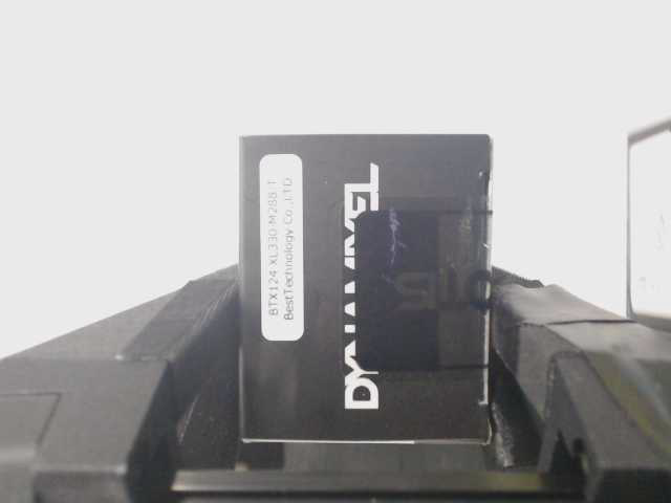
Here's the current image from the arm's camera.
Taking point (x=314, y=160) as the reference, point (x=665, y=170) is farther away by 51 mm.
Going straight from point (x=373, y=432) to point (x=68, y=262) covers 119 mm.
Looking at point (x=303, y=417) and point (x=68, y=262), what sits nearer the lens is point (x=303, y=417).
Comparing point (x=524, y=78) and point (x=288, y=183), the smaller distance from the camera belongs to point (x=288, y=183).
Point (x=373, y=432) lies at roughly 130 mm from the camera.
